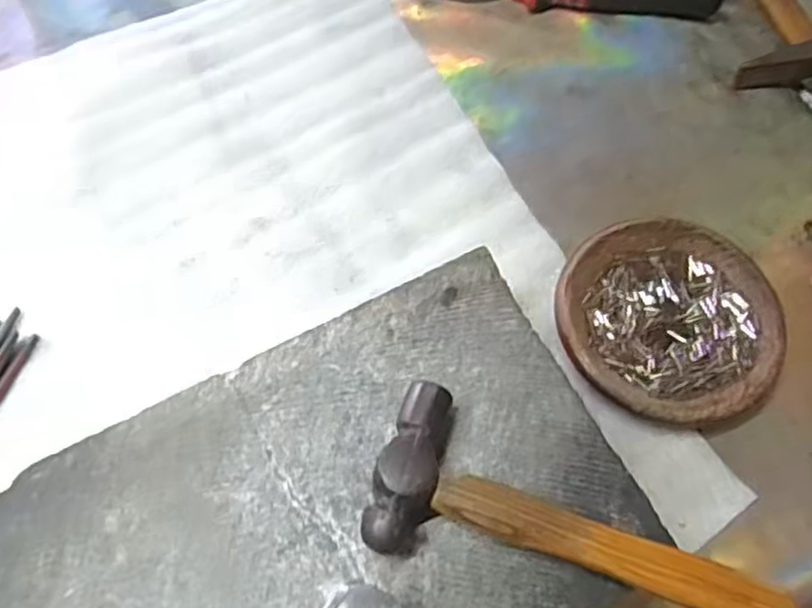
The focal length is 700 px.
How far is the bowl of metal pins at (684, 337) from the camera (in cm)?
36.0
